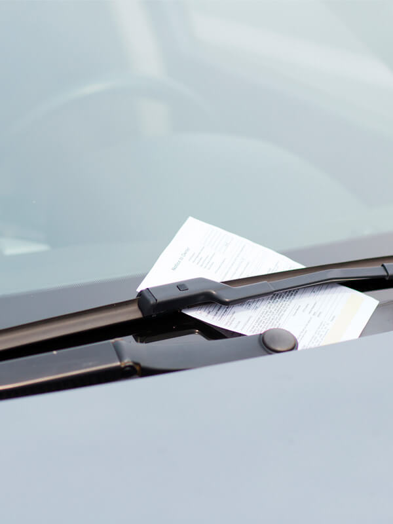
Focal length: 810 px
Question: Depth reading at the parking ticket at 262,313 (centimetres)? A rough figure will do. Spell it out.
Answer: Sixty-eight centimetres.

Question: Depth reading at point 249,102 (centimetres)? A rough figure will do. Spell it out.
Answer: Eighty-two centimetres.

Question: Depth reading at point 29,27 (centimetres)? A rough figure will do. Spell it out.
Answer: Eighty centimetres.

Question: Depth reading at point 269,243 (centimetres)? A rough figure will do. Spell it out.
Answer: Seventy-three centimetres.

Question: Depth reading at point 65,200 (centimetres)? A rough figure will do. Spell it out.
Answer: Seventy-four centimetres.

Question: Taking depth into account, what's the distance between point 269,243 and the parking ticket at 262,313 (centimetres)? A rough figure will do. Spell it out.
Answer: Eight centimetres.

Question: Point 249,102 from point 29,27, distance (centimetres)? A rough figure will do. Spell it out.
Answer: Twenty-three centimetres.

